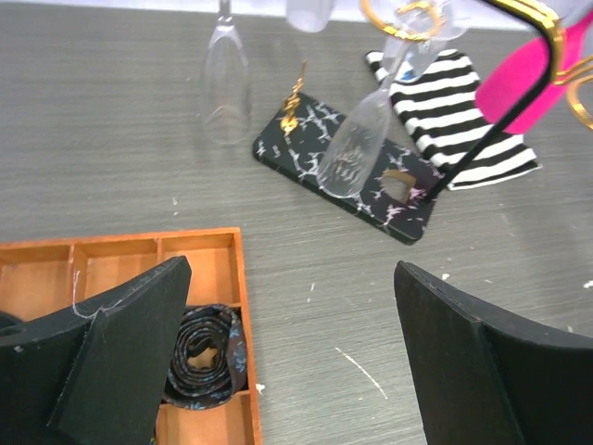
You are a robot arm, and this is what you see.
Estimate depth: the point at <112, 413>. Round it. 3 inches
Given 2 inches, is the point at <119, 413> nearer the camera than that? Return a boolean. false
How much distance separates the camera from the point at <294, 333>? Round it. 16 inches
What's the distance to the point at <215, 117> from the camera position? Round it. 16 inches
